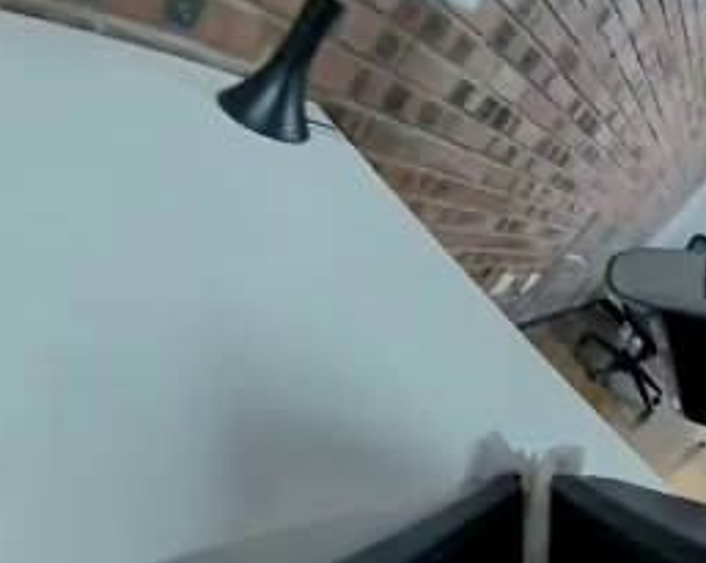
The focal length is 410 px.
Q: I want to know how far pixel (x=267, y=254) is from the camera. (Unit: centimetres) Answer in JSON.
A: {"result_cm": 27.1}
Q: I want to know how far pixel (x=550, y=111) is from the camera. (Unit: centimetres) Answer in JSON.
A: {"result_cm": 80.4}
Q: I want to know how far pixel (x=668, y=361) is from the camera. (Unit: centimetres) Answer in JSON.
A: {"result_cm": 17.6}
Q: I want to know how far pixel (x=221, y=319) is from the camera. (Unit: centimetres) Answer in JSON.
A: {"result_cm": 21.5}
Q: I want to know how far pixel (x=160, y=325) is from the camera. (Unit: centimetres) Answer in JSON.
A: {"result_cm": 19.6}
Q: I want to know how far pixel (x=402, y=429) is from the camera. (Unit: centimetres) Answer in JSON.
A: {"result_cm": 21.1}
